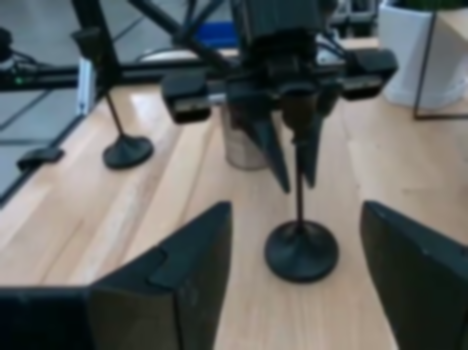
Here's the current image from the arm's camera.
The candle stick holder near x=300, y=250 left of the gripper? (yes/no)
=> No.
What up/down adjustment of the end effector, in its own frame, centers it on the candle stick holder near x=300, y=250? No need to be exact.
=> Down by 6 inches.
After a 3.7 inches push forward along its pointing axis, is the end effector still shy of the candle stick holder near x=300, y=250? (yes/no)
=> Yes.
